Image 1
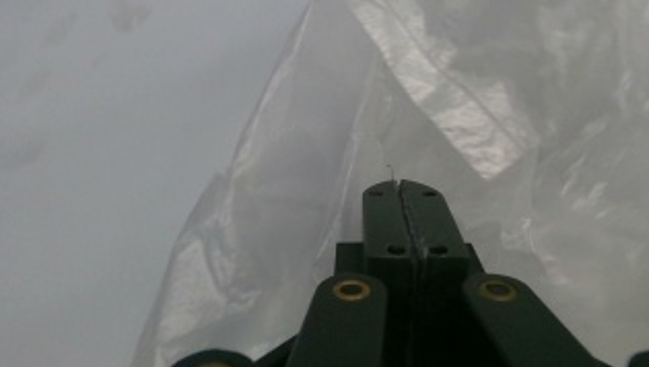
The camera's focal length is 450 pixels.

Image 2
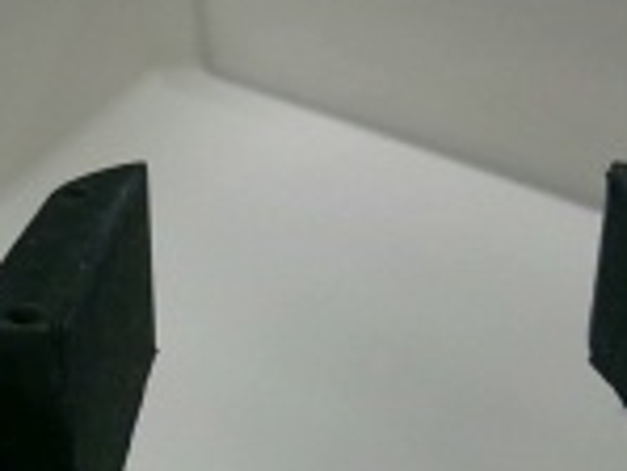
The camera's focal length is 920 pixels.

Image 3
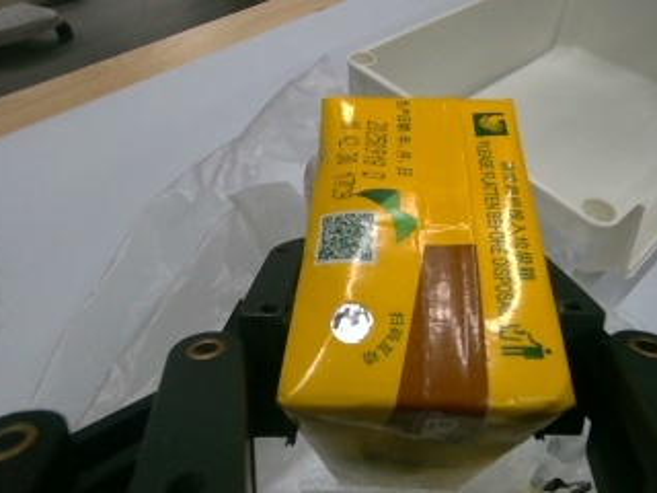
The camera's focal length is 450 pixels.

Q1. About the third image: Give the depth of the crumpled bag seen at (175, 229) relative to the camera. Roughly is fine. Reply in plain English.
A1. Approximately 12 in.

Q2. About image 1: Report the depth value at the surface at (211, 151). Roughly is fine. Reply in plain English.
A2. The surface at (211, 151) sits about 5 in away.

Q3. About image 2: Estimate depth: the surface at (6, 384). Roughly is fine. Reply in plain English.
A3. The camera is 3 in from the surface at (6, 384).

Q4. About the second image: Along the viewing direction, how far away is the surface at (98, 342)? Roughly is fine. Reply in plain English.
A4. That's 3 in.

